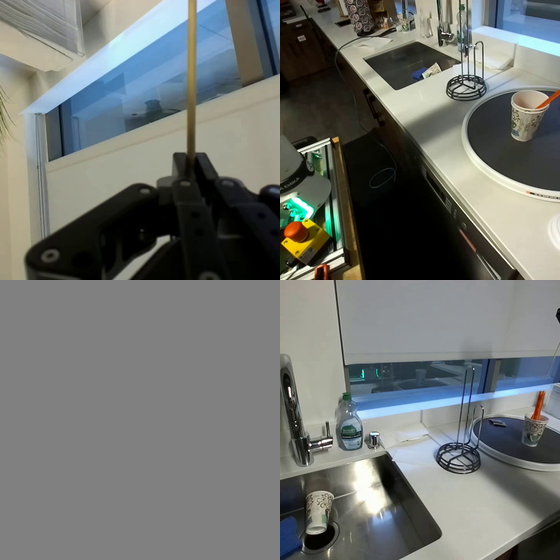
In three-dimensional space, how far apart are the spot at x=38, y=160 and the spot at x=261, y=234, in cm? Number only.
115.8
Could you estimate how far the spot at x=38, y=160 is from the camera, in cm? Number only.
115.5
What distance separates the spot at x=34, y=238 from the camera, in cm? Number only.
107.9
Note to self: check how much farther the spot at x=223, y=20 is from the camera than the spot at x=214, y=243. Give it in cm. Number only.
61.2
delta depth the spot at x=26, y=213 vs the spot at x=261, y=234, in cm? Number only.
102.6
